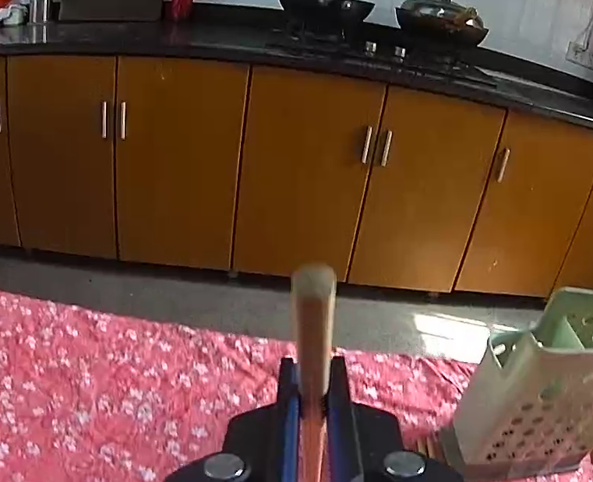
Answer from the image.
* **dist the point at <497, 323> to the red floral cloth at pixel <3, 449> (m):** 1.6
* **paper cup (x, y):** paper cup not visible
